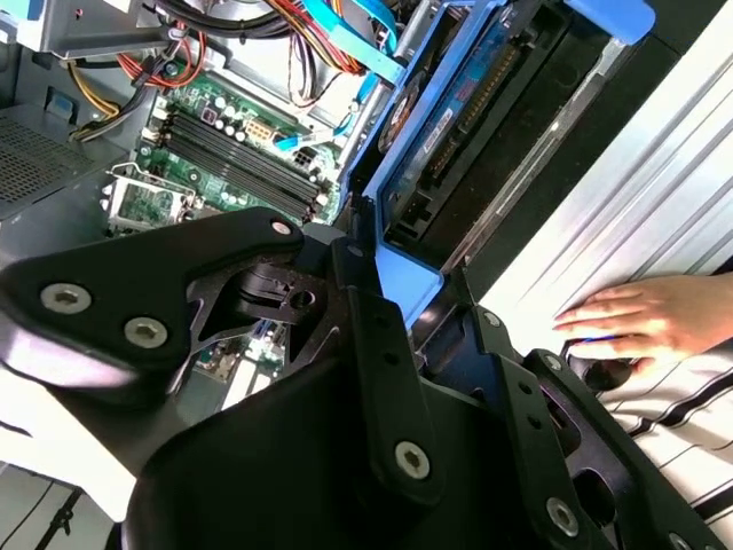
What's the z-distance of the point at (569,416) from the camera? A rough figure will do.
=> 11 centimetres
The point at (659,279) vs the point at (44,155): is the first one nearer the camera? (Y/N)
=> N
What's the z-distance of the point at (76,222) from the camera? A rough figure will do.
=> 35 centimetres
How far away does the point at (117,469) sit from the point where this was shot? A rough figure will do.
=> 6 centimetres
